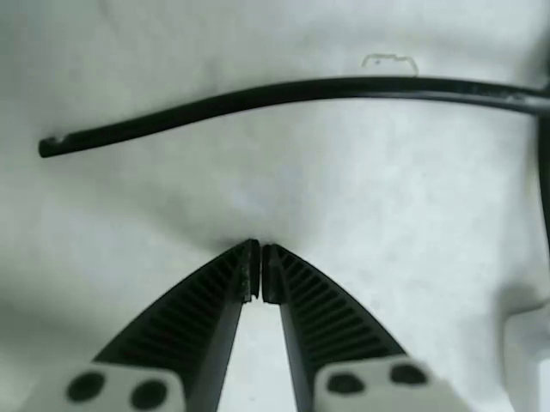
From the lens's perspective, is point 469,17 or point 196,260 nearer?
point 469,17

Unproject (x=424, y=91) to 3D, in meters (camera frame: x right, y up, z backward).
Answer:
(0.037, 0.026, -0.093)

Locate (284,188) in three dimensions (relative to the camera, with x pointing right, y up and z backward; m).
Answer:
(0.004, 0.003, -0.111)

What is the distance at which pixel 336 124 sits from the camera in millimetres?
102

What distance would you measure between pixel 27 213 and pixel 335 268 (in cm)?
9.7

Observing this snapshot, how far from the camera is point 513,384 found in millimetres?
130

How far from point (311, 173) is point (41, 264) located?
93 millimetres

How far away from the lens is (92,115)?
104 millimetres

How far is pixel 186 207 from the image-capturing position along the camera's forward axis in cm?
11.6

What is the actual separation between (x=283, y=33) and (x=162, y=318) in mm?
73

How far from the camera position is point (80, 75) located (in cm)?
10.0

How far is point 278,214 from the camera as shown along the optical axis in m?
0.12

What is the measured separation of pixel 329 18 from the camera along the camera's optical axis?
9.0 centimetres

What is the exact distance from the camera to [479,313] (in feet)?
0.42

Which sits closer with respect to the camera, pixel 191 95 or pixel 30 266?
pixel 191 95

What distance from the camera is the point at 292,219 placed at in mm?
116

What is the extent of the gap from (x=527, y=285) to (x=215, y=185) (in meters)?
0.10

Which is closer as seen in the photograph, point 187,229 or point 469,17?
point 469,17

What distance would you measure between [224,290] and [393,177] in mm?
55

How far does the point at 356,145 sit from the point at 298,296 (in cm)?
4.3

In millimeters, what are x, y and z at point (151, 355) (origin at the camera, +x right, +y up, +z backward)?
(-25, -32, -81)
